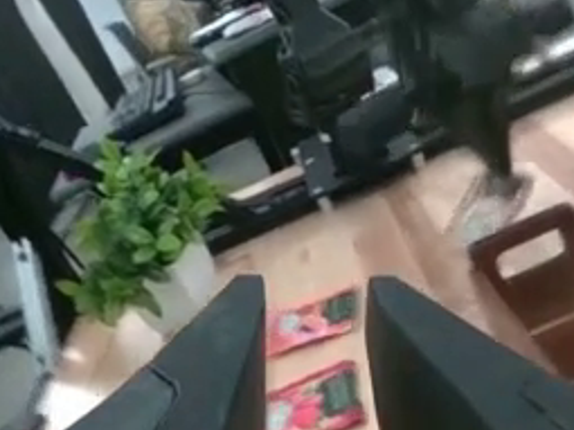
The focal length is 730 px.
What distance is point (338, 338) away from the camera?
0.550m

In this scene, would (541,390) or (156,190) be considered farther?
(156,190)

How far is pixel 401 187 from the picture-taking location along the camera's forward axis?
0.745m

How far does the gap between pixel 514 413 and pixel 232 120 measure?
3.643 ft

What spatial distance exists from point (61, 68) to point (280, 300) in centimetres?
401.4

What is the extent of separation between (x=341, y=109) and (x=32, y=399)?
41.4cm

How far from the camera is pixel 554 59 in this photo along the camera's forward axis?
819 millimetres

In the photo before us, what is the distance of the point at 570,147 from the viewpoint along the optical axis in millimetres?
658

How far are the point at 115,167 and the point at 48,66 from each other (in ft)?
12.853

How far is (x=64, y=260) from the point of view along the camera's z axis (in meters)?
0.792

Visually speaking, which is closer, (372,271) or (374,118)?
(374,118)

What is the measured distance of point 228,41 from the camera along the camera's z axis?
3.945 ft

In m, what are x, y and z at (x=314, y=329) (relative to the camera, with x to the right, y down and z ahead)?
(0.020, 0.087, 0.568)

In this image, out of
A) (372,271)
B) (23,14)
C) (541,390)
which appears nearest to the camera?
(541,390)

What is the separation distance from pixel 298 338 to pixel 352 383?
0.088 metres

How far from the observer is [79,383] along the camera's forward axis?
2.181 feet

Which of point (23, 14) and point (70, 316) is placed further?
point (23, 14)

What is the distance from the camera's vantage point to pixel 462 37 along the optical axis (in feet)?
1.570

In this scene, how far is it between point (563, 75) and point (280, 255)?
350 millimetres

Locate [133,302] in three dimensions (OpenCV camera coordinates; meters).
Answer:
(-0.130, 0.074, 0.620)

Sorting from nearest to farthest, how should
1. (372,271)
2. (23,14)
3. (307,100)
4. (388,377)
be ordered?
(388,377), (372,271), (307,100), (23,14)

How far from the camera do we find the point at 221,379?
7.3 cm

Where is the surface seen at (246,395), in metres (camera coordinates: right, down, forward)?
(-0.004, 0.019, 0.078)
